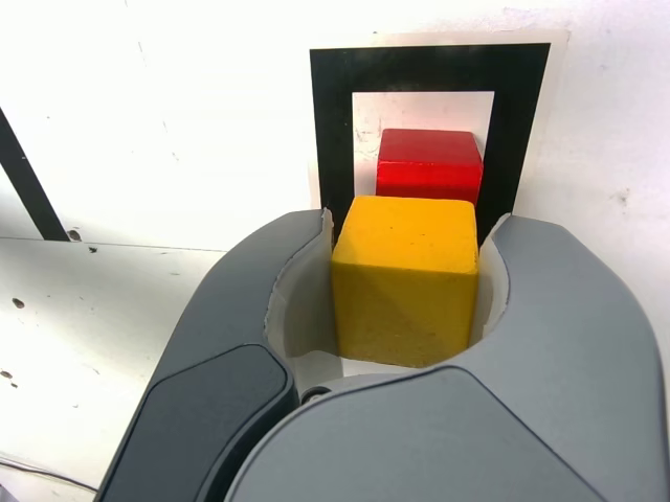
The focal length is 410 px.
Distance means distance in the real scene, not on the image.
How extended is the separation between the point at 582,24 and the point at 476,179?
0.239 feet

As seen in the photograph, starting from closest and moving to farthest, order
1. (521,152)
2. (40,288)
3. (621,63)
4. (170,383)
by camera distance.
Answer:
(170,383) < (621,63) < (521,152) < (40,288)

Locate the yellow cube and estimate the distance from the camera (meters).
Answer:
(405, 278), 0.108 meters

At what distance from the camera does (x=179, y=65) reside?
0.188m

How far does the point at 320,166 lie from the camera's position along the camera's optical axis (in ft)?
0.676

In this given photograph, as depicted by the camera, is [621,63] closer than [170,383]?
No

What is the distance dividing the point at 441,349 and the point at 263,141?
0.447ft

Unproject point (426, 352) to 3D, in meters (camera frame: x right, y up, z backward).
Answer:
(0.028, -0.030, -0.119)

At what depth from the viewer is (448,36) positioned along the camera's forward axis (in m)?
0.164

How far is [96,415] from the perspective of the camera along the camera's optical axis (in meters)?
0.398

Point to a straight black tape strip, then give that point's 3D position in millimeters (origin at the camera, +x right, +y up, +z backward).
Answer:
(24, 179), at (-183, 43, -241)

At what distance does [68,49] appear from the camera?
0.630 feet

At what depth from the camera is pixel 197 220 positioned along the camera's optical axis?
0.782ft

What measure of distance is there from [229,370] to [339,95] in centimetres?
14.7

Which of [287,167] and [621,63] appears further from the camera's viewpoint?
[287,167]

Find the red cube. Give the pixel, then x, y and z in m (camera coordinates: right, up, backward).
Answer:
[431,163], at (0.038, 0.033, -0.153)

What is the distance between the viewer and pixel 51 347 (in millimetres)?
341

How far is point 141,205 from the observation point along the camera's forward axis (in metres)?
0.238

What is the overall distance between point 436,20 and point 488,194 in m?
0.083

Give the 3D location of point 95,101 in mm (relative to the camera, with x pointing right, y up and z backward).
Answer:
(-120, 76, -205)
